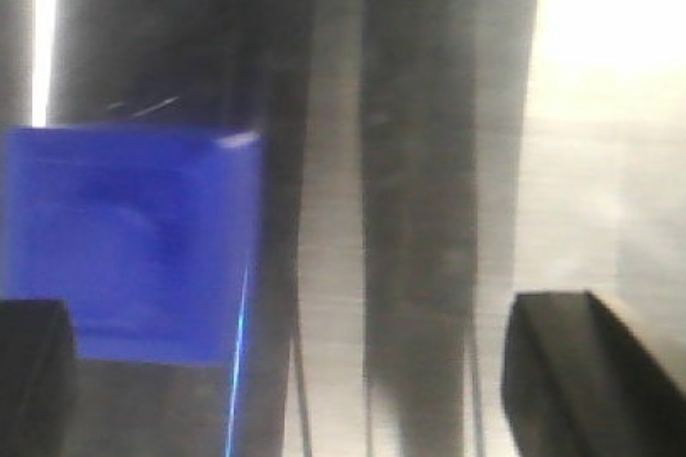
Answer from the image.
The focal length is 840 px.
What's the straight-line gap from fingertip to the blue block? It's 77 mm.
